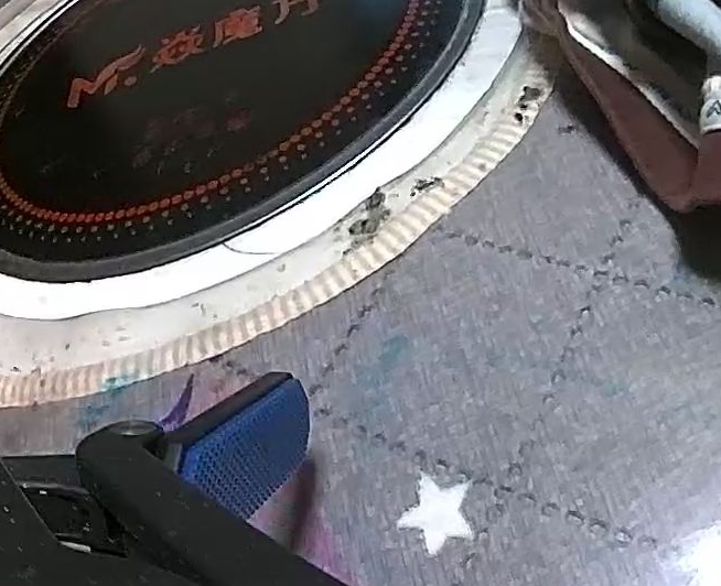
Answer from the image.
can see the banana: 0
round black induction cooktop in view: 1
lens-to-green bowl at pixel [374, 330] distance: Can't see any green bowl
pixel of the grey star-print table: [570, 379]
